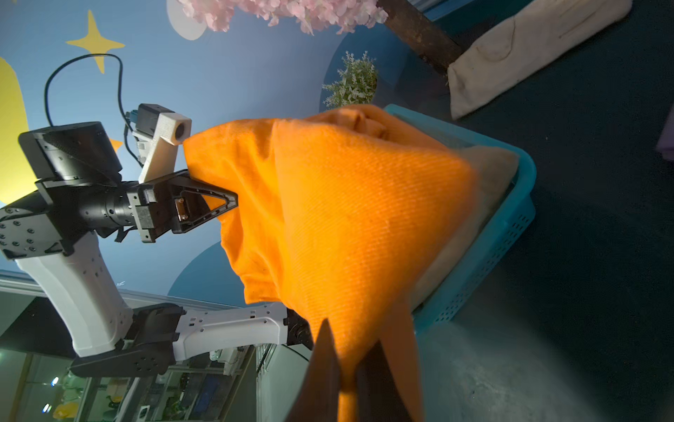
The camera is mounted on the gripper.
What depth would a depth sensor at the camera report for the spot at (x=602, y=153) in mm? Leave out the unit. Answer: 259
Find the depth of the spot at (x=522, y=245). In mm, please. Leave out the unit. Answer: 298
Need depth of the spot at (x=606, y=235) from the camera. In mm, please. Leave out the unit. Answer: 237
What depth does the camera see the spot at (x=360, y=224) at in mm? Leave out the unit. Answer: 77
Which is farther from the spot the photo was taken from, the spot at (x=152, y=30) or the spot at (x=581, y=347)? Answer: spot at (x=152, y=30)
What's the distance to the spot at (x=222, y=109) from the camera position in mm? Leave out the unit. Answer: 652
